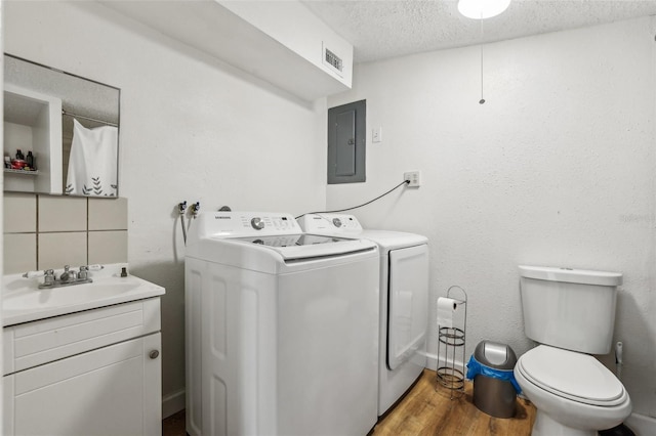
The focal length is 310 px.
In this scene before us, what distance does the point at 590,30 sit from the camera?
1.80 meters

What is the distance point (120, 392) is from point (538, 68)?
8.86ft

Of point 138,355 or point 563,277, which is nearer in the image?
point 138,355

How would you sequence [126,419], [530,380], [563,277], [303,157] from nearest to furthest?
[126,419]
[530,380]
[563,277]
[303,157]

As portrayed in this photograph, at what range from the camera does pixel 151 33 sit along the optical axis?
159cm

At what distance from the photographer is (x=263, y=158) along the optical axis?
7.14 ft

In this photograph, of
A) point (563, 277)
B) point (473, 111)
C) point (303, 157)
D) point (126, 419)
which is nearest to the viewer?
point (126, 419)

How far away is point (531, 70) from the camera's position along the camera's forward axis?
1.94 metres

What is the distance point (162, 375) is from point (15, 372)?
78cm

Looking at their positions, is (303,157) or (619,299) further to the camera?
(303,157)

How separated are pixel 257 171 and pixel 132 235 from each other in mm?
868

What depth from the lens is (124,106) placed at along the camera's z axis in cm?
151

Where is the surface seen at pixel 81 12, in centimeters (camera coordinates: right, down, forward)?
(-109, -91, 138)

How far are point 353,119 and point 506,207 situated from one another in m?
1.34

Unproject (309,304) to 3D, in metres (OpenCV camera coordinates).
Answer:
(-0.07, 0.33, 1.20)

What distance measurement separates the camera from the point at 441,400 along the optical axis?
187cm

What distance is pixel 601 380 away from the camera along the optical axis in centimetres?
136

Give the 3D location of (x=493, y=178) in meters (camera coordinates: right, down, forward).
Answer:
(1.08, -0.26, 2.05)

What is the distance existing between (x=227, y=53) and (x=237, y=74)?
174mm

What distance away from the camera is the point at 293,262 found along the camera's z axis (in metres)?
1.15

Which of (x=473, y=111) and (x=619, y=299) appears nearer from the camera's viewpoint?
(x=619, y=299)

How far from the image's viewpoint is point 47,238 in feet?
4.26

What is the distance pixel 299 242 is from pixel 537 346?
4.81 ft
